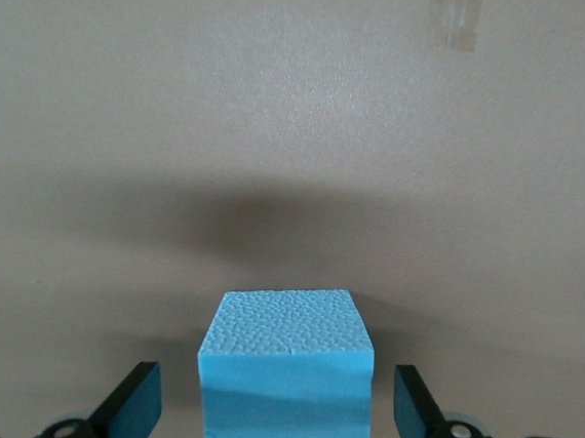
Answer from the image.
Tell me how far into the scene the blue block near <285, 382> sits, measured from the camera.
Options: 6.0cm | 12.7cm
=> 12.7cm
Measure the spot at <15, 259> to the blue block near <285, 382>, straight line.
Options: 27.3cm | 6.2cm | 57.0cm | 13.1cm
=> 13.1cm
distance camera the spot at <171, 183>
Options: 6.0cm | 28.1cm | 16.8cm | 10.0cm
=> 16.8cm
